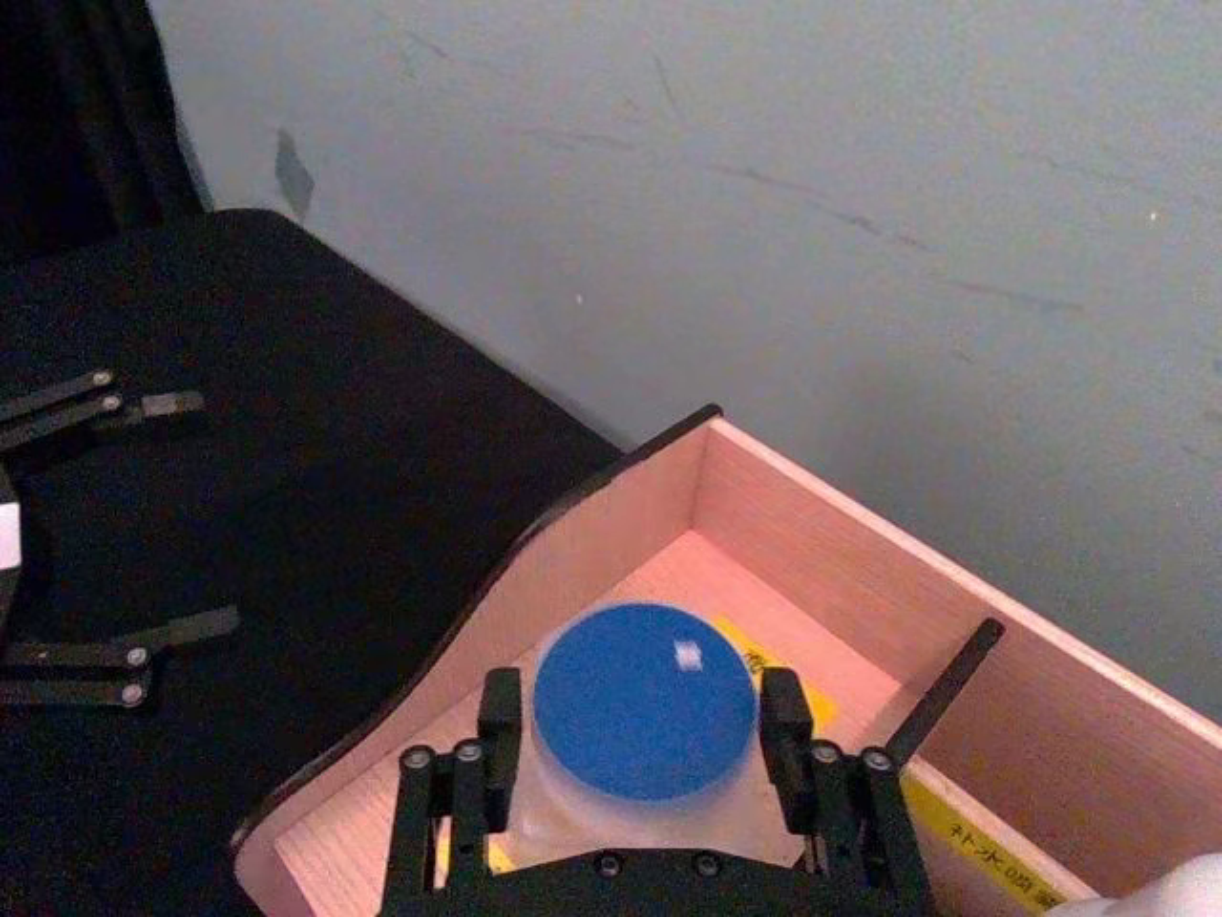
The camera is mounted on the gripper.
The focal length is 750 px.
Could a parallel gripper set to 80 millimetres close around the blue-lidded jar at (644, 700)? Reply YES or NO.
YES.
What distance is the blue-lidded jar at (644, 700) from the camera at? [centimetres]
It's 15.2 centimetres away.
